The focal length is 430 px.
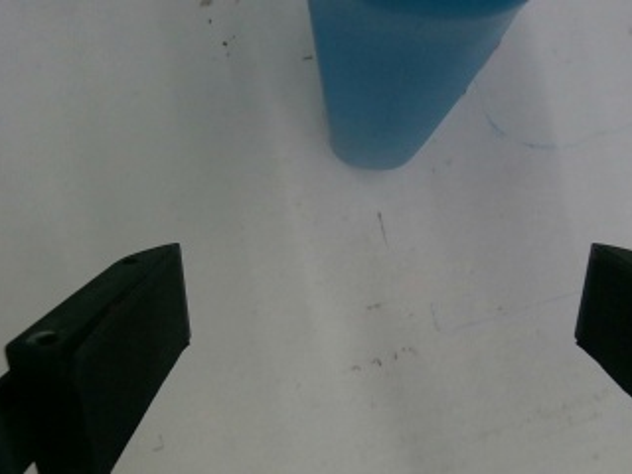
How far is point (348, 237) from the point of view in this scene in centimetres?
21.2

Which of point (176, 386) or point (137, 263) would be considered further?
point (176, 386)

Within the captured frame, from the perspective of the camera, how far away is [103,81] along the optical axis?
21.8 cm

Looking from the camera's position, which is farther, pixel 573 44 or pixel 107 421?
pixel 573 44

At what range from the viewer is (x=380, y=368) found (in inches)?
8.38

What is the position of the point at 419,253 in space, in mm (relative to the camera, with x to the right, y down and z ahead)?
(52, 8, 210)

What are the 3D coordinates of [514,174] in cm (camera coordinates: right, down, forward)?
(9.8, -3.1, 20.6)

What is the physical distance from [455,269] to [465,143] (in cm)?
6.3

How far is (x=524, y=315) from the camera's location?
207 mm

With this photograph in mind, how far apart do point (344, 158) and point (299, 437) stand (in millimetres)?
140

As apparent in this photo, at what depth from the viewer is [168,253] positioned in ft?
0.30

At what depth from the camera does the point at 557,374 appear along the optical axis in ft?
0.68

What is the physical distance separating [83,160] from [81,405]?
0.613 feet

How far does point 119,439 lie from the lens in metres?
0.07

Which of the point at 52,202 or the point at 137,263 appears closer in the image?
the point at 137,263

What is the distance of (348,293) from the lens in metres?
0.21

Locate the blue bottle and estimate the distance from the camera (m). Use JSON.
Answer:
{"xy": [399, 68], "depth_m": 0.077}

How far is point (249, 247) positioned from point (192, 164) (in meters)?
0.05
